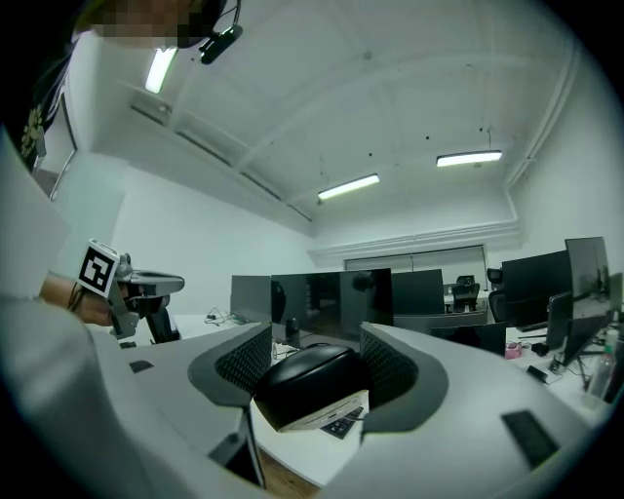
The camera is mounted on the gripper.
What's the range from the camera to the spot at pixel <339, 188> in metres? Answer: 2.68
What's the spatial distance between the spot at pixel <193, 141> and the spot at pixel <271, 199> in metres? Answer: 2.08
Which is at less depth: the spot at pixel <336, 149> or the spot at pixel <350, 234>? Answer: spot at pixel <336, 149>
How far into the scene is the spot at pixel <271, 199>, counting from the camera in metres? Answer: 3.43
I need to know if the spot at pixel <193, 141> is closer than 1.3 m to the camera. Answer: No
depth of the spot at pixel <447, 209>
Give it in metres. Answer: 2.70
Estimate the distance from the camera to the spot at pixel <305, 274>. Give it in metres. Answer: 0.67
